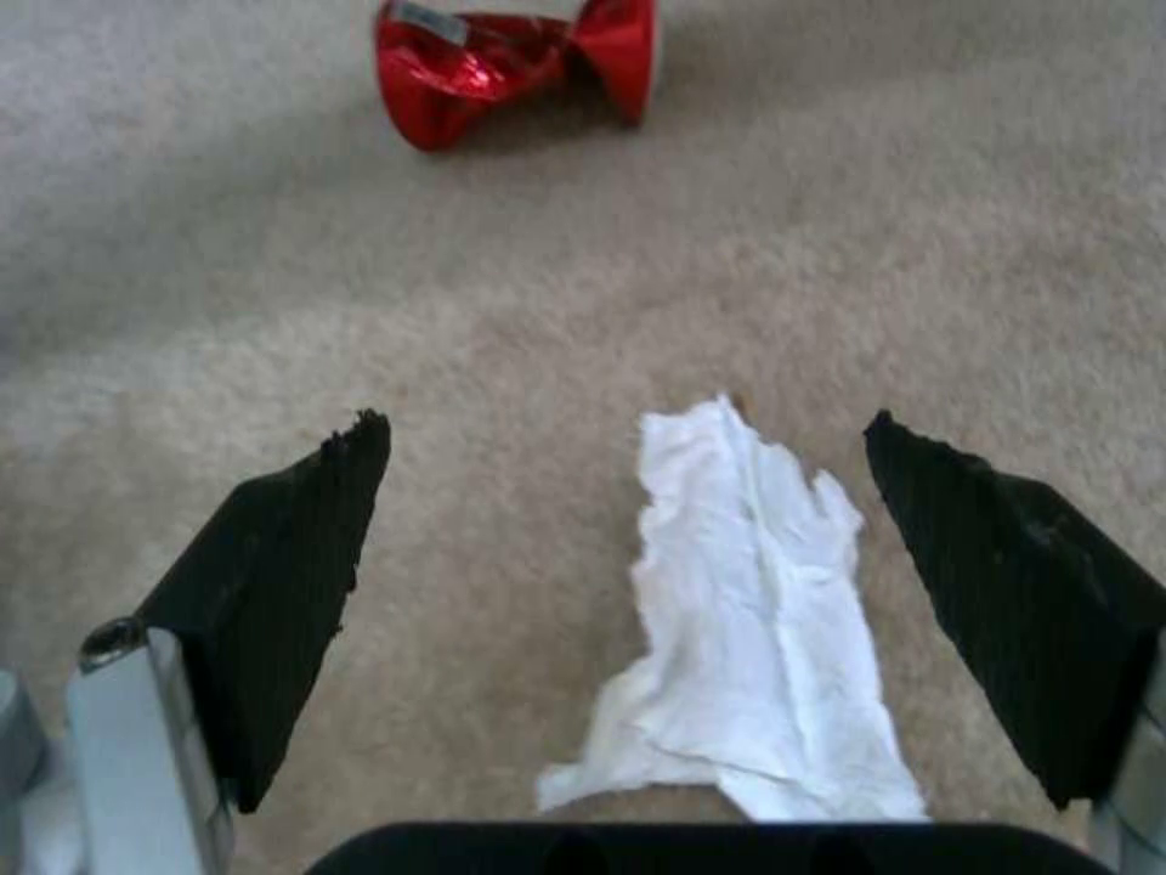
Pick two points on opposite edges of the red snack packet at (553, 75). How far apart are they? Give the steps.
Actual span ≈ 12.6 cm
Edge pixels: (378, 75), (654, 75)
Apparent span = 654 − 378 = 276 px
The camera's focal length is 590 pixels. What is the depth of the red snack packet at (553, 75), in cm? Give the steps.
Distance = focal length × actual span ÷ apparent span = 590 × 12.6 ÷ 276 = 26.9 cm
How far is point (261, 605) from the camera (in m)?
0.078
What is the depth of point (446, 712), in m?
0.185
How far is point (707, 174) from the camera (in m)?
0.281
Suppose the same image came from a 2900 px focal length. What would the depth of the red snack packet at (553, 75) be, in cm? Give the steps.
Distance = focal length × actual span ÷ apparent span = 2900 × 12.6 ÷ 276 = 132.4 cm
